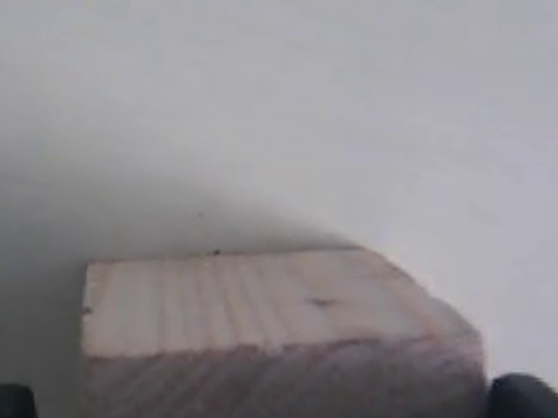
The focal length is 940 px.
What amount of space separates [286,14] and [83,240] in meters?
0.049

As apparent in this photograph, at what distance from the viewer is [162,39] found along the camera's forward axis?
149 mm

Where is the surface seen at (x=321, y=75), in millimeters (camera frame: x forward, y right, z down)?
(155, 7, -22)

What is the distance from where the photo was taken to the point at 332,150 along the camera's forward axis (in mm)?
157

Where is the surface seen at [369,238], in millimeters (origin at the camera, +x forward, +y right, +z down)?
(161, 15, 5)

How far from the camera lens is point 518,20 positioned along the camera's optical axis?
0.159 m

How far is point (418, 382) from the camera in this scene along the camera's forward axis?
10.7cm

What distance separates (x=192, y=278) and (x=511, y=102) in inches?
2.50

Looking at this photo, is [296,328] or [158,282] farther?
[158,282]

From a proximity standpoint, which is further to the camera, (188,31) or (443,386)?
(188,31)

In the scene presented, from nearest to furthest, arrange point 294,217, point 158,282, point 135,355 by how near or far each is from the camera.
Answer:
point 135,355 → point 158,282 → point 294,217

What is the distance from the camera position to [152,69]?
150 millimetres

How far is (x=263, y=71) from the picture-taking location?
153mm

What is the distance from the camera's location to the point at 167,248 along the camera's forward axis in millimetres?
155

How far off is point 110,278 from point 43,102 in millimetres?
31

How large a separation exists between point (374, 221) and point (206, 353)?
0.064 metres

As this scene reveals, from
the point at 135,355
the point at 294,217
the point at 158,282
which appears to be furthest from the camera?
the point at 294,217

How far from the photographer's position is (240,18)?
151 mm

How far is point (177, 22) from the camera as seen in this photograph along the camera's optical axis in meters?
0.149

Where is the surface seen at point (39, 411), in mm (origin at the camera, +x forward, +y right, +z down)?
(156, -39, 33)

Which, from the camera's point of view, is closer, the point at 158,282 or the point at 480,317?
the point at 158,282

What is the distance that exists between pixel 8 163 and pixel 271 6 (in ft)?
0.160
